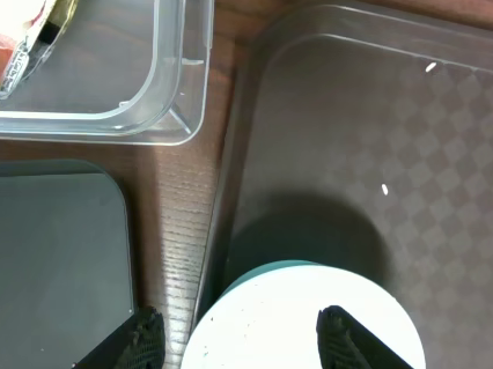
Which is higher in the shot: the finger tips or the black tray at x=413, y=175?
The black tray at x=413, y=175.

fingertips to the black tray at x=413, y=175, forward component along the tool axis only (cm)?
13.0 centimetres.

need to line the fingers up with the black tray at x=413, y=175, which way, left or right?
Right.

